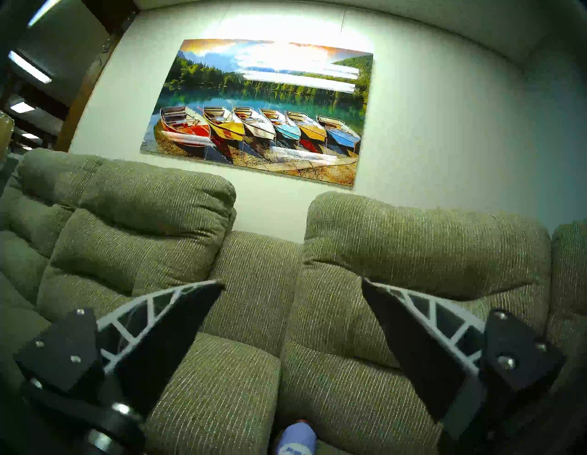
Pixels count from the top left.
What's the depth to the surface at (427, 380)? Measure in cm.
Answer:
Looks like 6.4 cm.
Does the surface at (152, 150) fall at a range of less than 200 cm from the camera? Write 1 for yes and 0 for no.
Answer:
1
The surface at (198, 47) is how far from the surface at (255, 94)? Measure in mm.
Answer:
Approximately 566 mm.
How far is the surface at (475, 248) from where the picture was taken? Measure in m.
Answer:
Looks like 0.489 m.
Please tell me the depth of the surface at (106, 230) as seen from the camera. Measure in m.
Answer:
0.687 m from the camera.
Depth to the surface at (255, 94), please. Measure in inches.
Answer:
I'd say 45.7 in.
